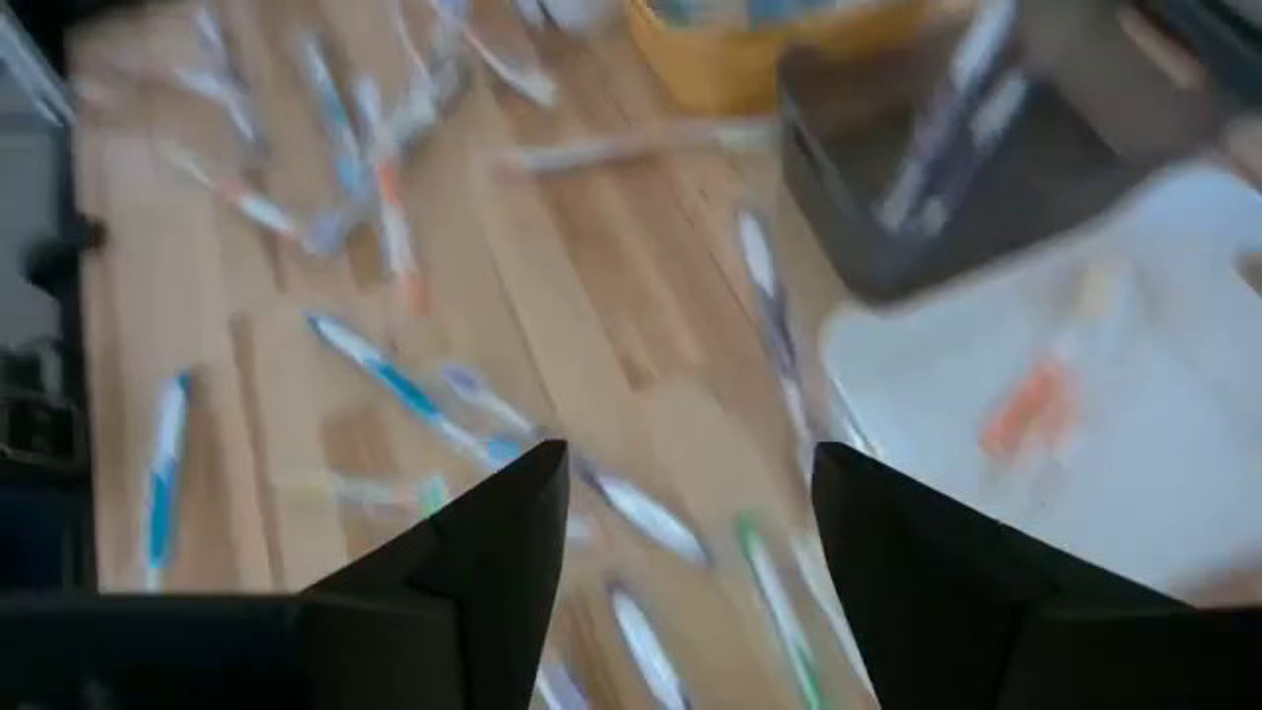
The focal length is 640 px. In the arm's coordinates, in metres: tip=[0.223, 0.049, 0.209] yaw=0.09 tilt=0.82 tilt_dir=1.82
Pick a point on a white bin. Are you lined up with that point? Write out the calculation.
White bin: pixel (1105, 413)
Spot straight below the gripper: (727, 594)
Offset right in the image ≈ 0.190 m
Offset up in the image ≈ 0.082 m
Image right, in the arm's axes = (cos(yaw), sin(yaw)) = (cos(0.09), sin(0.09)) = (0.996, 0.090)
Image up, in the arm's axes = (-sin(yaw), cos(yaw)) = (-0.090, 0.996)
Move = offset right · image right + offset up · image up = 0.190 · (0.996, 0.090) + 0.082 · (-0.090, 0.996) = (0.182, 0.099) m
New position = tip + move = (0.223, 0.049) + (0.182, 0.099) = (0.405, 0.148) m
Distance to move = √(0.182² + 0.099²) = 0.207 m
Lined up (within 0.02 m)? 0.207 ≥ 0.02, so no
